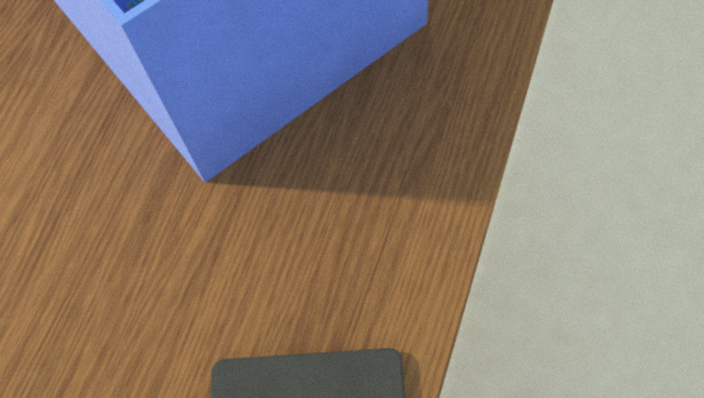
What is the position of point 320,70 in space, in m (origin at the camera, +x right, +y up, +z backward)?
(-0.028, 0.112, -0.651)

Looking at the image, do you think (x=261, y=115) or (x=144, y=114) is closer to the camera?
(x=261, y=115)

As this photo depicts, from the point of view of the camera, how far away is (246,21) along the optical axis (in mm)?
537

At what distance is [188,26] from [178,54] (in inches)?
0.90

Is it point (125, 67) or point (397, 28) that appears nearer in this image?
point (125, 67)

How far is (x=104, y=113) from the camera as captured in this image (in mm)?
697

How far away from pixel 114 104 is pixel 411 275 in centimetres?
32.1

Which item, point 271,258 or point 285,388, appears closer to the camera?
point 285,388

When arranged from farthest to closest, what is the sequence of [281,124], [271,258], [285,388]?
[281,124], [271,258], [285,388]

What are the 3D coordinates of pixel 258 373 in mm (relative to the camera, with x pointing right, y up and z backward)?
(-72, -135, -578)

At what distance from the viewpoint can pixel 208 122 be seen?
1.959 ft

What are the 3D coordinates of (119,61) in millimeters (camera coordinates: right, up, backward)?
(-190, 112, -610)

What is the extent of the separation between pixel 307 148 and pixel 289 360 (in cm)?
19.2

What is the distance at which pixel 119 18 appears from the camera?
46.3cm

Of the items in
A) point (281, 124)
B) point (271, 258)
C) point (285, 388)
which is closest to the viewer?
point (285, 388)

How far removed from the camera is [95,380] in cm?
59.1

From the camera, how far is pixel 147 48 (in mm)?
490

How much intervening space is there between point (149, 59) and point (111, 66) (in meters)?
0.217

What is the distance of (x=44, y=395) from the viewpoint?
23.17 inches

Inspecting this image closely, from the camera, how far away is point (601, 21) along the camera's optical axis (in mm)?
1747

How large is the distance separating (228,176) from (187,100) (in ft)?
0.382

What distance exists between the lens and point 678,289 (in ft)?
4.817

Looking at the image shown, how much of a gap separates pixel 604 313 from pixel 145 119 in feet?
3.501
